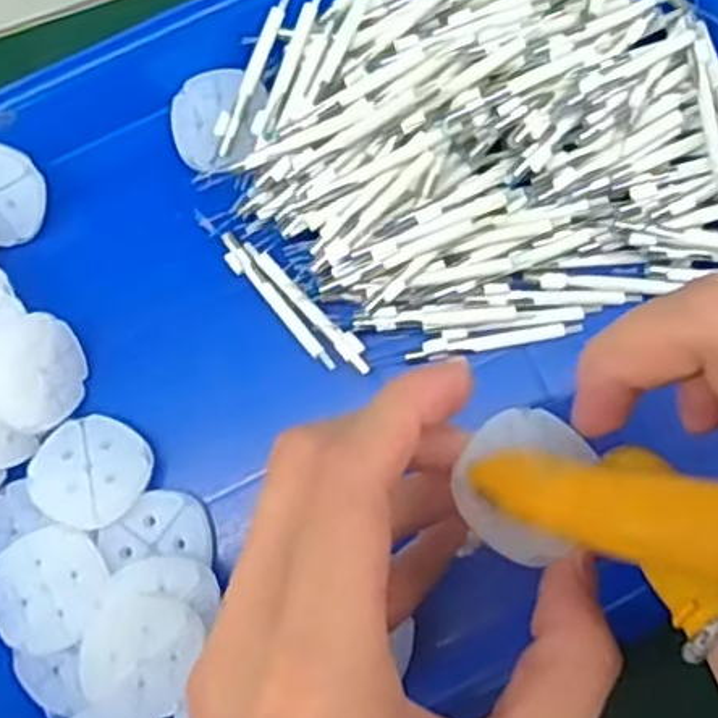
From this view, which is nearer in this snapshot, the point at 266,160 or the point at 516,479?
the point at 516,479

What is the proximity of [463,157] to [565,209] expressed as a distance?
3.8 cm

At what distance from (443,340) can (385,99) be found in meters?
0.081

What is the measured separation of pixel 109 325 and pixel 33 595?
90mm

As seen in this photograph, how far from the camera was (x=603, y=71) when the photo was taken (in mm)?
287

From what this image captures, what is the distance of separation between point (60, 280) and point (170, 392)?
55mm

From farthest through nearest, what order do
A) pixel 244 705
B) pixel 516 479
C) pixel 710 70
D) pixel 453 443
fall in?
pixel 710 70 → pixel 453 443 → pixel 516 479 → pixel 244 705

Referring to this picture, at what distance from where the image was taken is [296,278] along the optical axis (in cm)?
30.9

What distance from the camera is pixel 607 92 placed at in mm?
293

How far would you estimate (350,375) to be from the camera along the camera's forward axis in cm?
31.0

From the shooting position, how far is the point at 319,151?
300 mm

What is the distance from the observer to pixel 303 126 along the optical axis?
0.303 metres

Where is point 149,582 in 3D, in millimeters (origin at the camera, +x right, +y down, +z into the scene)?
(-63, 68, 288)

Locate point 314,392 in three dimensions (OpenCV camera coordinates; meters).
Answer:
(-0.015, 0.011, 0.312)

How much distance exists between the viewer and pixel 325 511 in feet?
0.610

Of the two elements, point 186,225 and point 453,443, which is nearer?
point 453,443

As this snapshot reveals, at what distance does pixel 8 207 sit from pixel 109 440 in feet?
0.283

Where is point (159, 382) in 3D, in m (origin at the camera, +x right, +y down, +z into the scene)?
(-0.068, 0.007, 0.319)

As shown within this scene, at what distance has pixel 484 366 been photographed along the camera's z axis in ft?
1.017

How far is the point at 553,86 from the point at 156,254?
5.79 inches

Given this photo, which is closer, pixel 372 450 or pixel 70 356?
pixel 372 450

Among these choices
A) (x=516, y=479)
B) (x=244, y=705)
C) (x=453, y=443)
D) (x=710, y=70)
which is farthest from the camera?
(x=710, y=70)

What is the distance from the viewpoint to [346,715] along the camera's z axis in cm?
17.6
